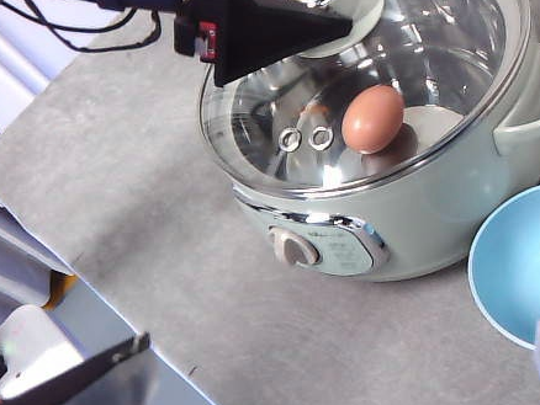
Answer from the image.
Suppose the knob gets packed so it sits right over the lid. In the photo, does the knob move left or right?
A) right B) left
A

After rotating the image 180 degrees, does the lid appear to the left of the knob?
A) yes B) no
A

